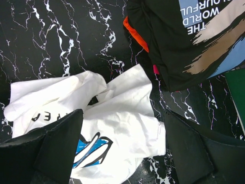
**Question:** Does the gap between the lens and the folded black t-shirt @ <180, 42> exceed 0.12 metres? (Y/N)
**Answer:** Y

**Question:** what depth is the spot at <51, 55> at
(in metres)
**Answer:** 0.380 metres

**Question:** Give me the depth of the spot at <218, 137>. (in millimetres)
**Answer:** 80 millimetres

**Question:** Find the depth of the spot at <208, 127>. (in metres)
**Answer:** 0.394 metres

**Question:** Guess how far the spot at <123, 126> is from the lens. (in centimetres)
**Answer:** 33.7 centimetres

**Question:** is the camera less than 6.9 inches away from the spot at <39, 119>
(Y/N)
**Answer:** N

